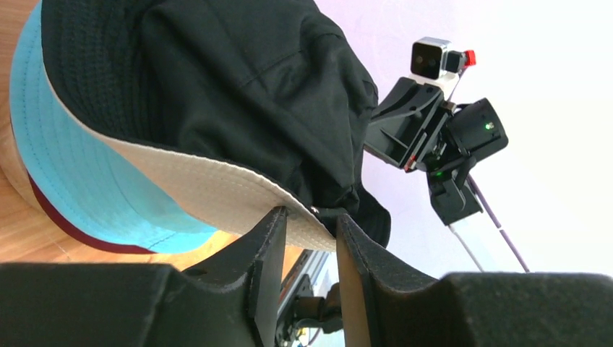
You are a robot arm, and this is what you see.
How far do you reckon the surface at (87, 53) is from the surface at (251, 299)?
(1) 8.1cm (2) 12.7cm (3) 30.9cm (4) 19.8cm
2
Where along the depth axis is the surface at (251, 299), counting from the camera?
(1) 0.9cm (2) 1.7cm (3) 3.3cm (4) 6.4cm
4
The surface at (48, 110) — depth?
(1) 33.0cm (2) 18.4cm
2
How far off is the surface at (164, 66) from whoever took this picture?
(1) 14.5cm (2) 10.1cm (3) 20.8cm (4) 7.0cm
1
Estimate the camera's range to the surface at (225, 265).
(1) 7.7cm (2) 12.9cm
1
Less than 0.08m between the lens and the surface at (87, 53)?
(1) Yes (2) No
2
